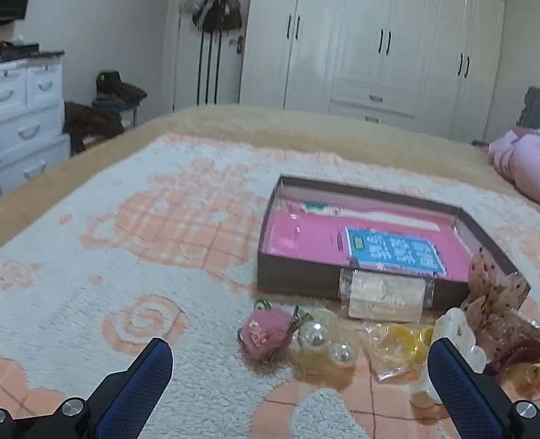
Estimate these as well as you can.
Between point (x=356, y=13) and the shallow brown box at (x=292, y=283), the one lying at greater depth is point (x=356, y=13).
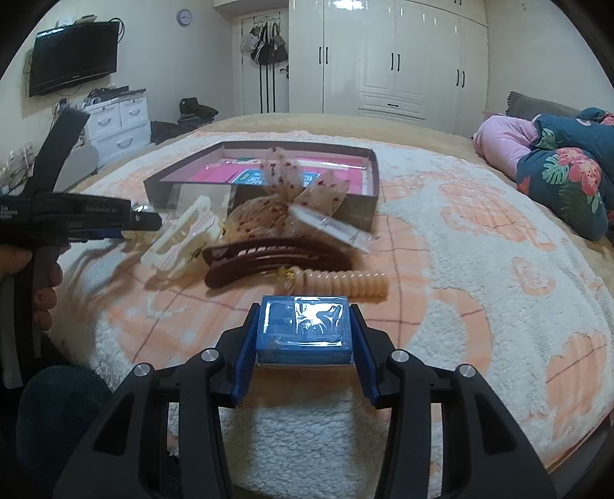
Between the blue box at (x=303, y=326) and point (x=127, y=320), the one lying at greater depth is point (x=127, y=320).
